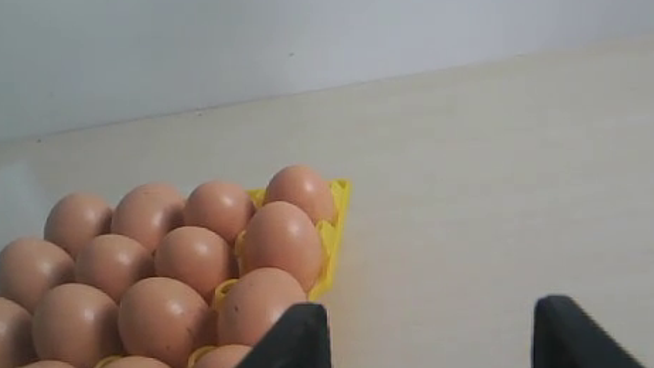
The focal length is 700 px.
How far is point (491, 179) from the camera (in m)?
0.519
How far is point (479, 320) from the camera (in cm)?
39.5
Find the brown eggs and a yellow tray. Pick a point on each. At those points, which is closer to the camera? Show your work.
Brown eggs: at (162, 319), depth ≈ 33.4 cm
Yellow tray: at (336, 218), depth ≈ 43.4 cm
Depths: 33.4 < 43.4
Closer to the camera: brown eggs
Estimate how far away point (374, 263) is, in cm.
45.4
